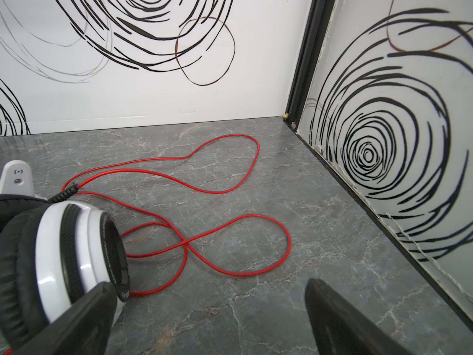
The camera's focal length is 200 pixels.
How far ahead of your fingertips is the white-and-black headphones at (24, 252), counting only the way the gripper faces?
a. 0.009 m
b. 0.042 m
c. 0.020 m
c
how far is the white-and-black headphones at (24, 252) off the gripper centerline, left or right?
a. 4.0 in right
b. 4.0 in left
b
